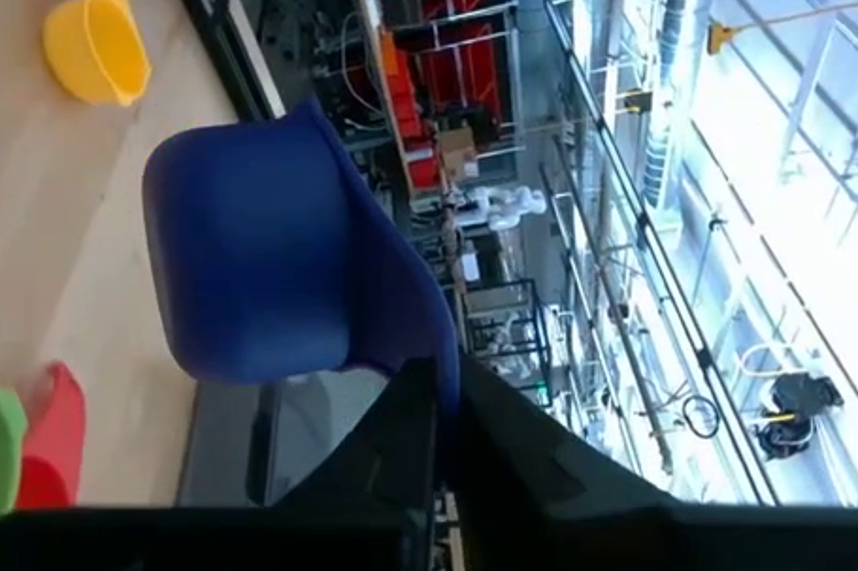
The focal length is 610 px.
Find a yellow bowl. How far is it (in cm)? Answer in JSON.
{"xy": [91, 31], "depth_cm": 40.1}
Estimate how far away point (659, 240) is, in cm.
455.8
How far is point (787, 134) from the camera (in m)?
3.491
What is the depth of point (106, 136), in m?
0.444
